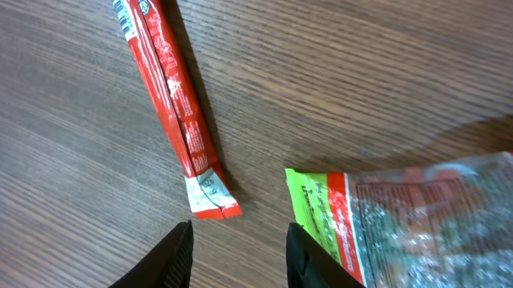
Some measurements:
Q: Project the fingertip-to-red stick pack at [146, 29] vector onto the approach axis: how long is it?
A. 5 inches B. 3 inches C. 9 inches D. 15 inches
A: B
Q: On the wrist camera, does the arm need to shift up or down to be pointed dead at the red stick pack?
A. down B. up
A: B
Q: Of the barcode and the green packet at [412, 224], which do my fingertips lie closer to?
A. the green packet B. the barcode
A: A
Q: Identify whether the red stick pack is left or right of the gripper in the image.
A. left B. right
A: A
